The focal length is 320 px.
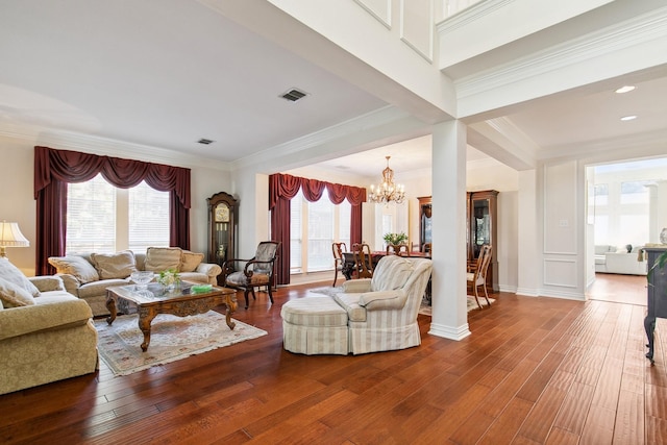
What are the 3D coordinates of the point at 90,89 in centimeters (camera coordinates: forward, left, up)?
(334, 253, 139)

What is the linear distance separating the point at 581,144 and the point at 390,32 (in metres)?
4.62

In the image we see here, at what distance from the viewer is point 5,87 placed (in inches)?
130

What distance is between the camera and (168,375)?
250 cm

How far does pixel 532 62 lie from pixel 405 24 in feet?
3.85

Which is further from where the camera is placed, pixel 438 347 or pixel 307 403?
pixel 438 347

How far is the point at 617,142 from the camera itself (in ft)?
16.3

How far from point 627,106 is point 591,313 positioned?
2701mm

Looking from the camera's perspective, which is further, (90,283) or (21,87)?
(90,283)

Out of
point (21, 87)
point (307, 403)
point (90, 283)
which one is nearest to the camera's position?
point (307, 403)

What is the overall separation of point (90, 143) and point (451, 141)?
529 centimetres

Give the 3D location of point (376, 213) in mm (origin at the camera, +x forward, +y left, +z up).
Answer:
(8391, -1128, 245)

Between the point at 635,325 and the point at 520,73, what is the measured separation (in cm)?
334

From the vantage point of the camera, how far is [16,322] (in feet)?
7.18

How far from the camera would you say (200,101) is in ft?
12.1

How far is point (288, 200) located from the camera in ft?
22.5

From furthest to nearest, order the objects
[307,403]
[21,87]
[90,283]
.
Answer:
[90,283]
[21,87]
[307,403]

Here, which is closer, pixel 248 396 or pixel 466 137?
pixel 248 396

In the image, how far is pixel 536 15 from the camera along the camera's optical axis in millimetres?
2387

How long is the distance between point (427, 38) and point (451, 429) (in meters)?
2.94

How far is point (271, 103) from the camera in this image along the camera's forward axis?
3752 millimetres

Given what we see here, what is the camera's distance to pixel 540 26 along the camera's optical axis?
2.37 m

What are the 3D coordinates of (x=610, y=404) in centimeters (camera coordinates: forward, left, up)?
(208, -179, -118)
